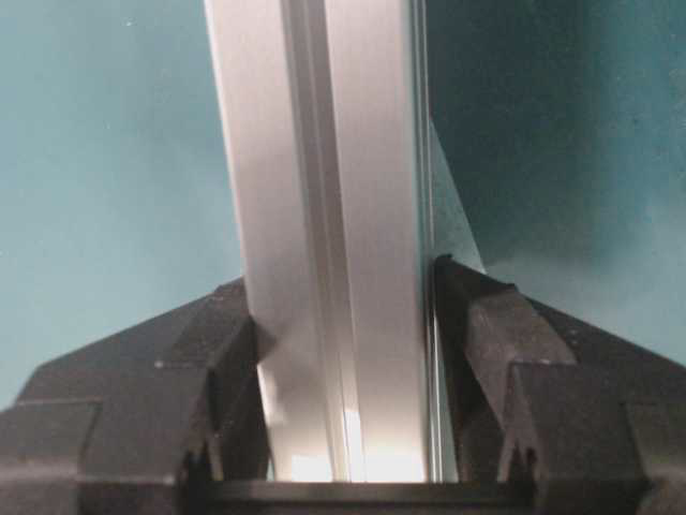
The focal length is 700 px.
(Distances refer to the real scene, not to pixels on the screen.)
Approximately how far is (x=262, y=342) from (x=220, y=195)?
0.061 meters

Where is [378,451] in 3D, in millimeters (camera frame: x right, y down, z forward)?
(7, 33, 126)

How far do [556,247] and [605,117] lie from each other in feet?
0.102

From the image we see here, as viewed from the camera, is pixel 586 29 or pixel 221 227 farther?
pixel 221 227

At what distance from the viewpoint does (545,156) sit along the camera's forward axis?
6.11 inches

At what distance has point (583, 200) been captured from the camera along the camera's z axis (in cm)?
15.8

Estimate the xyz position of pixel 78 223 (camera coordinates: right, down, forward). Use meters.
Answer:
(-0.067, -0.011, 0.179)

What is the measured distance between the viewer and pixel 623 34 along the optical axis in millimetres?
143

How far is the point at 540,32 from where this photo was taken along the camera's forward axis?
145 mm

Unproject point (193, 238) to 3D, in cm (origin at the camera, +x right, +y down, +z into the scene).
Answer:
(-3.7, -0.7, 17.5)

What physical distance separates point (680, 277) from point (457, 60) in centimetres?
7.2

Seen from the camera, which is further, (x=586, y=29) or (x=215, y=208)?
(x=215, y=208)

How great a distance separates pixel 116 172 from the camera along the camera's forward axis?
0.172 meters

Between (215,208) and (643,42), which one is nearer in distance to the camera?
(643,42)

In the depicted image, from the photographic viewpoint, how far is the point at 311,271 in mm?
114

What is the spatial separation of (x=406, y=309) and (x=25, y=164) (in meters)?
0.113

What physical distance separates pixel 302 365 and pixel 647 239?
0.293 ft

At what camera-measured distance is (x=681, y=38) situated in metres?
0.142

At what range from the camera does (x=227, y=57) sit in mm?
104

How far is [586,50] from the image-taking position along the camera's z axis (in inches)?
5.73

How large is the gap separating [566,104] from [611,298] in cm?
4.8
